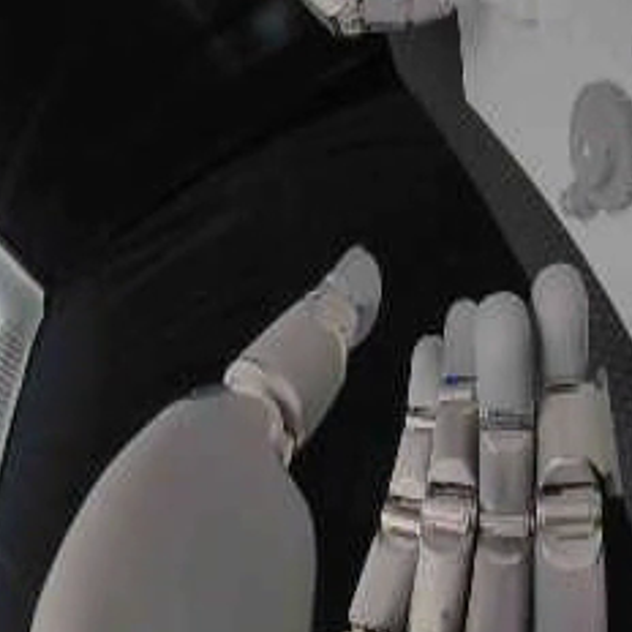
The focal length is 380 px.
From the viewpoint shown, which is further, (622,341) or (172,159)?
(172,159)

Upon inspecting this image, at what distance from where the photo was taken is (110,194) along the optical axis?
2217 millimetres

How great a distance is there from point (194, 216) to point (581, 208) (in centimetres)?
204.1

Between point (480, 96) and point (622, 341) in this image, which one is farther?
point (480, 96)

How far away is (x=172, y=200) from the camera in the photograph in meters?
2.286

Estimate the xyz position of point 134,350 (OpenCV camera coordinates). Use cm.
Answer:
(-80.3, 9.1, 153.7)

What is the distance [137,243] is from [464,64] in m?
2.160

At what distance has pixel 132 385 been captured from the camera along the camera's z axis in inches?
55.62

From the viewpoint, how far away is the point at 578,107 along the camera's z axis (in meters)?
0.182

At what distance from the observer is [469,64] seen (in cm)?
37.1

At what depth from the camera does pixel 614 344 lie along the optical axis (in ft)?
0.715

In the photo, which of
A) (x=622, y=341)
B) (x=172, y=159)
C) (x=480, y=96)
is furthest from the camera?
(x=172, y=159)

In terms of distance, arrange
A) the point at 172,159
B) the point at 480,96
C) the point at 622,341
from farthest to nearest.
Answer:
the point at 172,159, the point at 480,96, the point at 622,341

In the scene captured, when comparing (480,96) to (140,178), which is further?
(140,178)

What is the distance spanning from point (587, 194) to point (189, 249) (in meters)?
1.843

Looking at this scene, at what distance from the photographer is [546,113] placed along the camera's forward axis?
0.244 meters

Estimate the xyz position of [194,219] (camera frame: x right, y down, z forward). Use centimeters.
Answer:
(-66.6, -44.8, 201.1)

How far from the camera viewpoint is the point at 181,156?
220.0 centimetres

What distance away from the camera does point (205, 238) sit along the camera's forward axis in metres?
1.838

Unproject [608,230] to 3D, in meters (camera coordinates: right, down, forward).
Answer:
(0.186, -0.055, 0.196)

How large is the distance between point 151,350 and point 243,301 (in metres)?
0.447

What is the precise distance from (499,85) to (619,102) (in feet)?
0.610

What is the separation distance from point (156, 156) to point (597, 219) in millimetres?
2396
